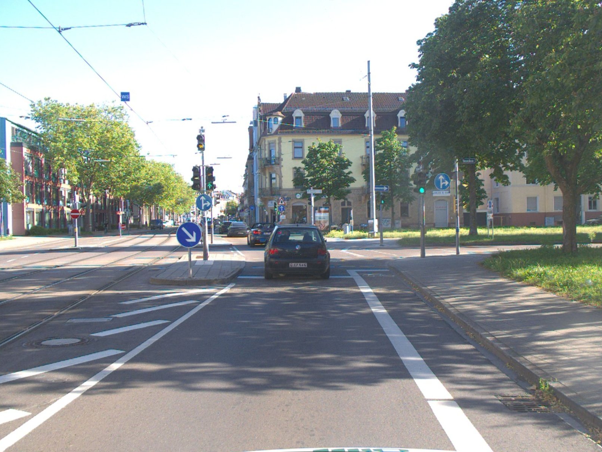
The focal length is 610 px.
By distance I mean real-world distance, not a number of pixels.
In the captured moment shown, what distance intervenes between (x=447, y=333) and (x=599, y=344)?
6.92ft

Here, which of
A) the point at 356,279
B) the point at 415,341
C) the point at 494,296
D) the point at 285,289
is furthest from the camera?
the point at 356,279

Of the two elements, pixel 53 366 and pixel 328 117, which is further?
pixel 328 117

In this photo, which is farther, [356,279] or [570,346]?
[356,279]

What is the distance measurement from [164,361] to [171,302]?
4949 mm

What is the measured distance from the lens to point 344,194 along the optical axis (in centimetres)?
6231

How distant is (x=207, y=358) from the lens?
684 centimetres

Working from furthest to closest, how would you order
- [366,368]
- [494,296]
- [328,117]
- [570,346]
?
[328,117] > [494,296] > [570,346] > [366,368]

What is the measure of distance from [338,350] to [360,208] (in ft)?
223

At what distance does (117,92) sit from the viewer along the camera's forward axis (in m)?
21.2

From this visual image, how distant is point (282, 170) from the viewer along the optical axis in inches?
2911

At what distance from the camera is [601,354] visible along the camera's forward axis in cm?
630

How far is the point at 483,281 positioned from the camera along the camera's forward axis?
13239 mm

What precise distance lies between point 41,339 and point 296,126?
221 feet

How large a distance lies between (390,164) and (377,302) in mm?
51191

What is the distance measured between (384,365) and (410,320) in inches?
120

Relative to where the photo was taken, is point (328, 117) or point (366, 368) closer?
point (366, 368)

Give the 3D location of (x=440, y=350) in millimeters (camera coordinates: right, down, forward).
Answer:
(1664, 1419, 7213)

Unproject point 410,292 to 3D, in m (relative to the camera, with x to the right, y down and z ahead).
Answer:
(2.33, 1.35, 12.89)

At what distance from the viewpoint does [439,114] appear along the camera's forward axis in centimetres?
2034

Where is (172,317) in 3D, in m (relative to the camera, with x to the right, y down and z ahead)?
(-2.00, 1.36, 9.54)

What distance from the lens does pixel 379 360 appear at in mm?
6753

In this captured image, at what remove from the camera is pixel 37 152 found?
3129 inches
